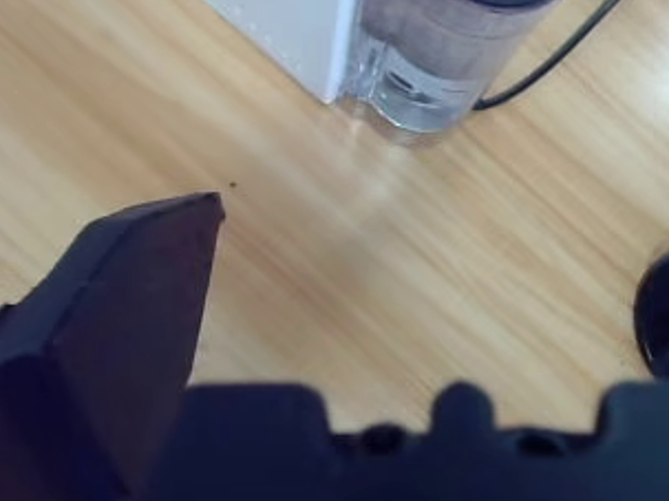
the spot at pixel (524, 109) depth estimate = 42.3 cm
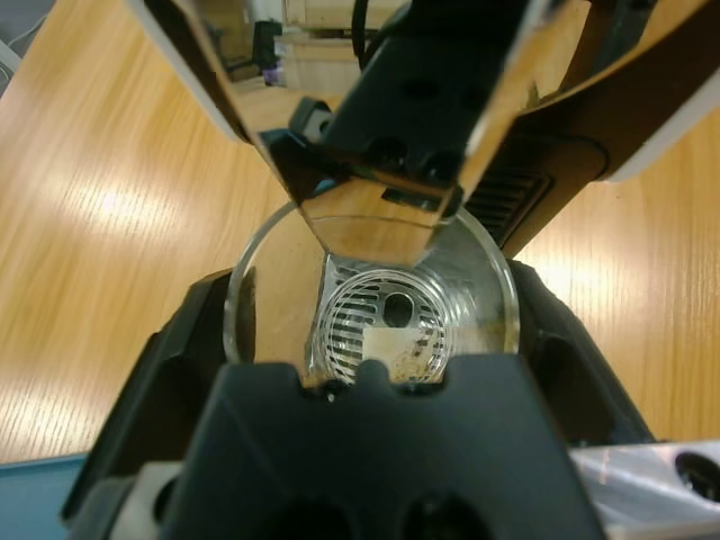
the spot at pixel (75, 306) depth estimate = 21.1 cm
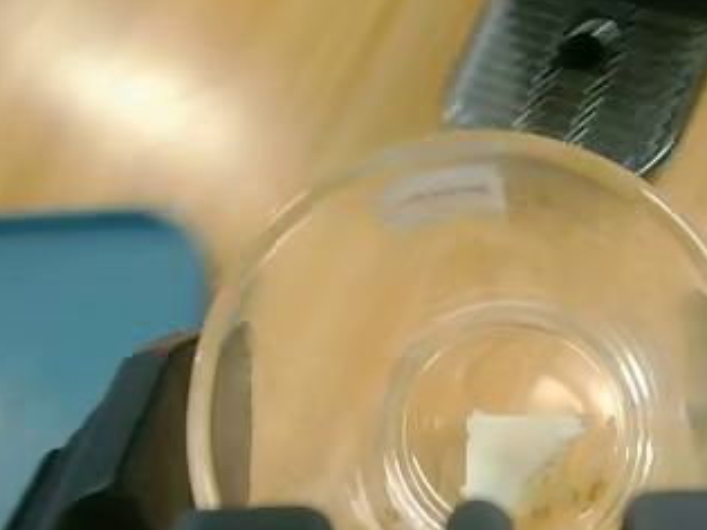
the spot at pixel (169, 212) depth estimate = 30.4 cm
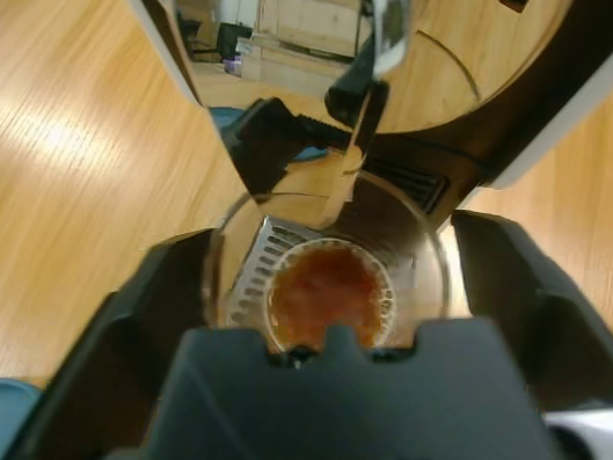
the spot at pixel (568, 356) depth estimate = 6.8 cm
